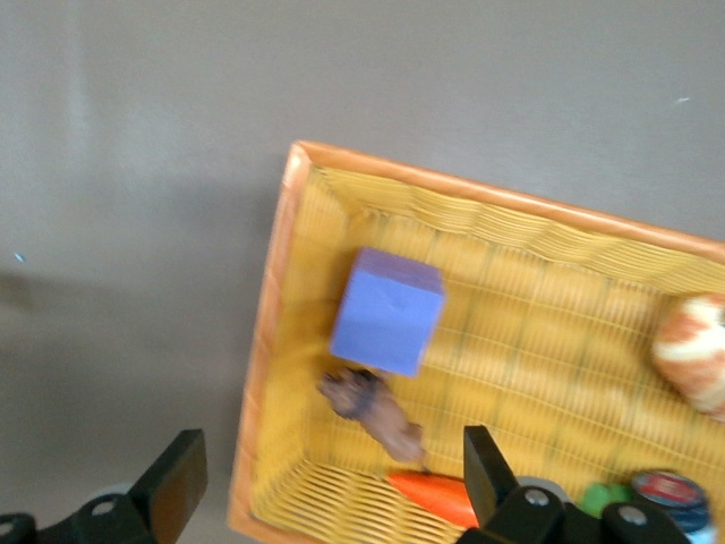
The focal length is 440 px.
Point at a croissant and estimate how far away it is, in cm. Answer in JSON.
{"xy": [694, 351], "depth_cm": 28.1}
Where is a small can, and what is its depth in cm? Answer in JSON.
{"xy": [667, 494], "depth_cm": 31.2}
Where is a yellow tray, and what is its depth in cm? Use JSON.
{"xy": [272, 339], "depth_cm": 28.9}
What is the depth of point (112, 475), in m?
0.40
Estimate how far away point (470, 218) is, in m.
0.29
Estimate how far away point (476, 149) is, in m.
0.32
